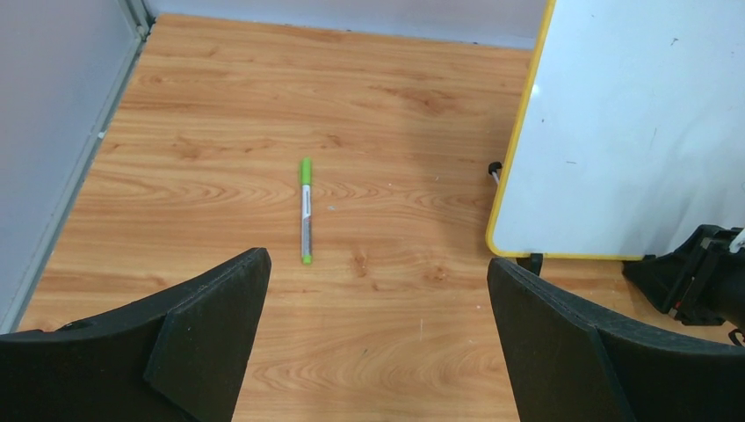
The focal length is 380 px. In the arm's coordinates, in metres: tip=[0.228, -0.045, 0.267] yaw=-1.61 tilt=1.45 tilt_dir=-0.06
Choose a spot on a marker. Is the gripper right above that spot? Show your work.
Marker: at (306, 255)
Where the gripper would land: (348, 377)
Gap right in the image: about -0.054 m
Gap up in the image: about 0.122 m
Image right, in the arm's axes = (cos(yaw), sin(yaw)) = (cos(-1.61), sin(-1.61)) = (-0.039, -0.999)
Image up, in the arm's axes = (-sin(yaw), cos(yaw)) = (0.999, -0.039)
Move = gap right * image right + gap up * image up = -0.054 * (-0.039, -0.999) + 0.122 * (0.999, -0.039) = (0.124, 0.049) m
New position = tip + move = (0.228, -0.045) + (0.124, 0.049) = (0.352, 0.004) m
Distance to move = sqrt(0.124^2 + 0.049^2) = 0.133 m
Lined up (within 0.02 m)? 0.133 >= 0.02, so no
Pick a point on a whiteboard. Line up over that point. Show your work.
Whiteboard: at (625, 170)
Where the gripper would land: (348, 377)
Gap right in the image: about 0.264 m
Gap up in the image: about 0.182 m
Image right, in the arm's axes = (cos(yaw), sin(yaw)) = (cos(-1.61), sin(-1.61)) = (-0.039, -0.999)
Image up, in the arm's axes = (-sin(yaw), cos(yaw)) = (0.999, -0.039)
Move = gap right * image right + gap up * image up = 0.264 * (-0.039, -0.999) + 0.182 * (0.999, -0.039) = (0.172, -0.271) m
New position = tip + move = (0.228, -0.045) + (0.172, -0.271) = (0.400, -0.316) m
Distance to move = sqrt(0.172^2 + (-0.271)^2) = 0.321 m
Lined up before moving (within 0.02 m)? 0.321 >= 0.02, so no
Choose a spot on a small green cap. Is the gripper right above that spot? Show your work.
Small green cap: at (306, 160)
Where the gripper would land: (348, 377)
Gap right in the image: about -0.069 m
Gap up in the image: about 0.251 m
Image right, in the arm's axes = (cos(yaw), sin(yaw)) = (cos(-1.61), sin(-1.61)) = (-0.039, -0.999)
Image up, in the arm's axes = (-sin(yaw), cos(yaw)) = (0.999, -0.039)
Move = gap right * image right + gap up * image up = -0.069 * (-0.039, -0.999) + 0.251 * (0.999, -0.039) = (0.253, 0.059) m
New position = tip + move = (0.228, -0.045) + (0.253, 0.059) = (0.481, 0.014) m
Distance to move = sqrt(0.253^2 + 0.059^2) = 0.260 m
Lined up (within 0.02 m)? 0.260 >= 0.02, so no
